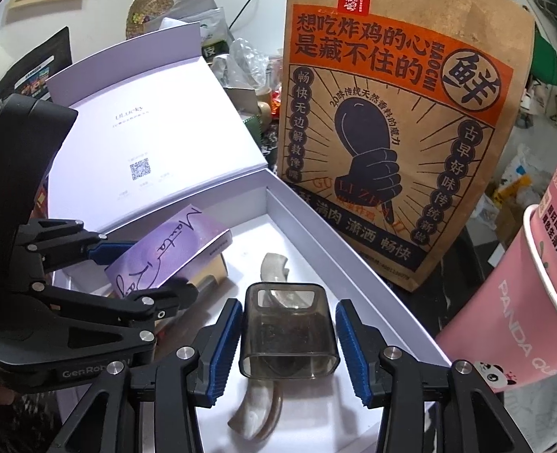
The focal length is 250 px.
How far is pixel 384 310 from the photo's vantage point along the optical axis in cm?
13.8

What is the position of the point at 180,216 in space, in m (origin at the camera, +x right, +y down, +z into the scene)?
(-0.075, -0.008, 0.180)

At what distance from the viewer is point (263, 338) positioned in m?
0.10

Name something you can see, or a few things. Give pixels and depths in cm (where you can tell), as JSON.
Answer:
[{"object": "smoky transparent case", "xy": [290, 327]}, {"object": "pearly hair clip", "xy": [258, 415], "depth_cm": 10.4}, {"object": "purple box", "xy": [166, 254], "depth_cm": 15.4}]

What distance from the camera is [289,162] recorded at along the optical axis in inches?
7.93

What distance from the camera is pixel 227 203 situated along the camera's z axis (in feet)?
0.74

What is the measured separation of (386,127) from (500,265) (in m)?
0.10

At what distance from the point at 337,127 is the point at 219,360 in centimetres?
15.3

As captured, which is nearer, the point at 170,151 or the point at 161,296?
the point at 161,296

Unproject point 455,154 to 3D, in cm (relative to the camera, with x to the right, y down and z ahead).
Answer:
(10.0, -4.3, 11.1)

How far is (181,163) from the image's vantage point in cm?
20.6

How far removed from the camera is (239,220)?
0.801 ft

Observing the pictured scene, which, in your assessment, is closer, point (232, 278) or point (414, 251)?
point (414, 251)

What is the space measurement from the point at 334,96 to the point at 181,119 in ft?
0.52

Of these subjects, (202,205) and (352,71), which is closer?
(352,71)

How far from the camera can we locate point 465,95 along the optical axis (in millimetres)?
88

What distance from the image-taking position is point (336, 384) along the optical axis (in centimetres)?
14.0

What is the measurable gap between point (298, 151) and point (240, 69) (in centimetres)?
23.7
